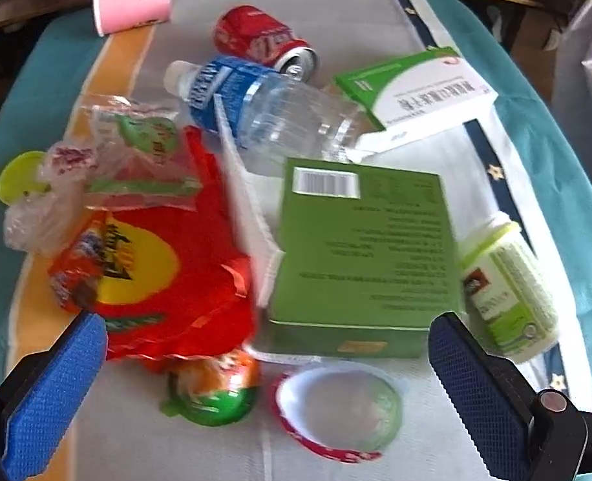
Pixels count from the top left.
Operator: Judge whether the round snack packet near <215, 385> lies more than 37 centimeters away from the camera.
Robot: no
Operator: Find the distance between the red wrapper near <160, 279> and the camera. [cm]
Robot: ~20.1 centimeters
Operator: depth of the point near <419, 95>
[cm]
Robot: ~30.3 centimeters
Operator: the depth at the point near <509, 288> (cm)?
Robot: ~21.1 centimeters
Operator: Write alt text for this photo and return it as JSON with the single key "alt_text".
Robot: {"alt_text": "Assorted packages, a plastic bottle, a red can and other containers on a cloth-covered table, seen between two blue-and-black gripper fingers."}
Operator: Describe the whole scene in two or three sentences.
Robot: A table covered with a grey, orange and teal cloth holds a clutter of packaging, including green boxes, a red bag, a clear plastic bottle and a red can. A pink cup sits near the far edge, and a white and green bottle lies to the right. Two blue-and-black gripper fingers reach in from the lower corners.
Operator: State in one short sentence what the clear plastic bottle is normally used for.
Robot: It is normally used to hold a drink, such as water.
